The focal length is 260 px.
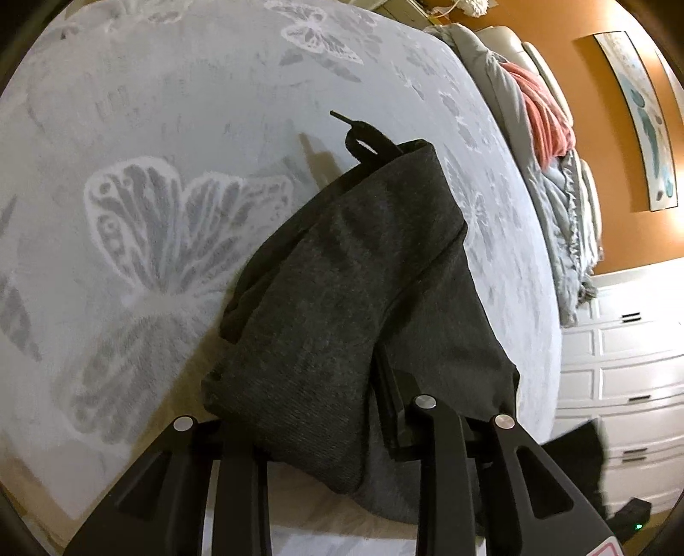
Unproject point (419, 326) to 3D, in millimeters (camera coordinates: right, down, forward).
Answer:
(46, 24, 154)

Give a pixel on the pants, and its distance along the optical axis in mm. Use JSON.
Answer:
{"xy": [355, 300], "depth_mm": 103}

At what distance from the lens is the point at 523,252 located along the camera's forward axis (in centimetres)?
47.1

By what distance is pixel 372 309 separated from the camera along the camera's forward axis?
10.9 cm

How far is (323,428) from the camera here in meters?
0.078

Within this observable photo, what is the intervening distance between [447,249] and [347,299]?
3.17 inches

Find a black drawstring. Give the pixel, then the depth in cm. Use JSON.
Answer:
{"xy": [364, 139], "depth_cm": 12.8}

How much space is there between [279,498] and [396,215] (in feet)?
0.483

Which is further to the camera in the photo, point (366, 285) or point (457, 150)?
point (457, 150)

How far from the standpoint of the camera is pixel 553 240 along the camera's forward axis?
3.139 feet

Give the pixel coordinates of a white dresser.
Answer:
(620,364)

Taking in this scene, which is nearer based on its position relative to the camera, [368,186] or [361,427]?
[361,427]

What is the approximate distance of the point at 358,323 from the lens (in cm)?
10.2

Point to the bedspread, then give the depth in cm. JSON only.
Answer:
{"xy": [171, 128], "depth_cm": 8.2}

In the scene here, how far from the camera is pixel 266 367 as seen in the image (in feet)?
0.241

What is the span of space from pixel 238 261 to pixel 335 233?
4.0 centimetres

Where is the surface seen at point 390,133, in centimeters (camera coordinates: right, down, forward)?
(3.7, -12.2, 18.3)

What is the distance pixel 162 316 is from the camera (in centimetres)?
7.8

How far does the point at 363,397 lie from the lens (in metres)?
0.093

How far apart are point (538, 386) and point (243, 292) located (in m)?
0.736

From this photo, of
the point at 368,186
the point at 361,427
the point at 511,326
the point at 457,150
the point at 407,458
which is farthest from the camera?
the point at 511,326
